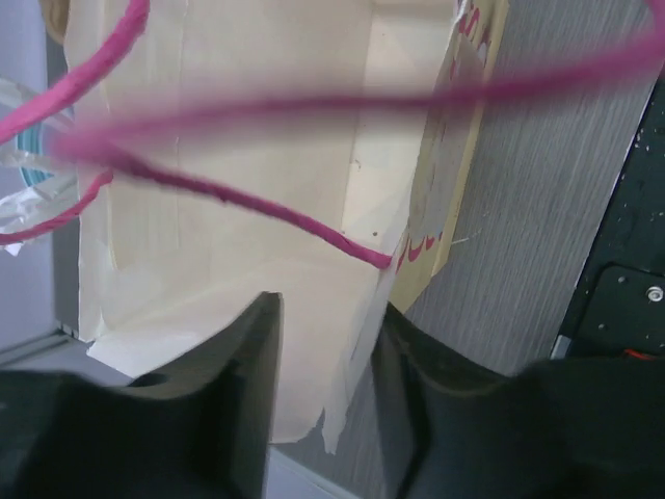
| the surface at x=325, y=40 or the surface at x=420, y=358 in front | The surface at x=420, y=358. |
| point-to-point distance the surface at x=112, y=179–the surface at x=261, y=29 | 11.7 cm. |
| lens-to-surface at x=499, y=31 distance | 29.9 cm. |
| the surface at x=479, y=201 observed depth | 34.1 cm. |
| the surface at x=112, y=179 camera range | 15.8 cm. |
